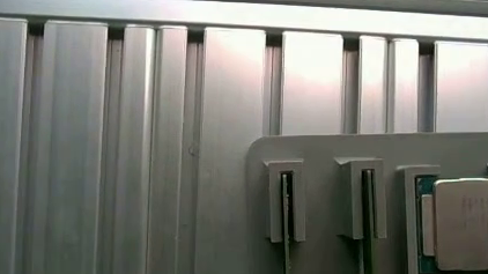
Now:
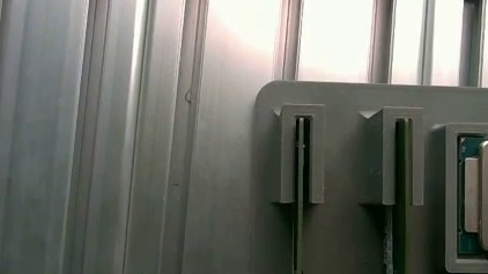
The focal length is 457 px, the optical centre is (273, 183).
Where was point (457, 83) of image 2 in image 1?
[416, 125]
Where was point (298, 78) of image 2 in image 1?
[282, 128]
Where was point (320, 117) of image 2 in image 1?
[300, 170]
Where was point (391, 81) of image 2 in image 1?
[360, 125]
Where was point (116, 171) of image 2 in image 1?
[135, 217]
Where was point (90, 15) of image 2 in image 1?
[107, 87]
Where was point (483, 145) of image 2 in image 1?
[436, 183]
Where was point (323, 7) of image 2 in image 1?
[300, 71]
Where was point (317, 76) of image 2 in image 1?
[298, 126]
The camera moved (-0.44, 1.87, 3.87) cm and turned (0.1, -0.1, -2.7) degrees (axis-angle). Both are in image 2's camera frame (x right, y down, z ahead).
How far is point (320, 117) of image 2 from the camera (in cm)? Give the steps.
Match in image 1: (300, 170)
Lens distortion: small
With the camera's turn undone = (300, 170) rotated by (-0.1, 0.1, 2.7) degrees = (301, 172)
Parallax in y = 172 - 117 = 55 px
Pixels from centre = 172 - 183 = -11 px
Depth = (focal length * move down - pixels from centre * move ahead) / parallax = (457 * 1.87 - (-11) * 3.87) / 55 = (854.59 - (-42.57)) / 55 = 897.16 / 55 = 16.3 cm
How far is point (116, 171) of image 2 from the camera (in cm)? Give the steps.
Match in image 1: (135, 217)
Lens distortion: small
With the camera's turn undone = (135, 217) rotated by (-0.1, 0.1, 2.7) degrees = (134, 211)
Parallax in y = 211 - 171 = 40 px
Pixels from centre = 211 - 183 = 28 px
Depth = (focal length * move down - pixels from centre * move ahead) / parallax = (457 * 1.87 - 28 * 3.87) / 40 = (854.59 - 108.36) / 40 = 746.23 / 40 = 18.7 cm
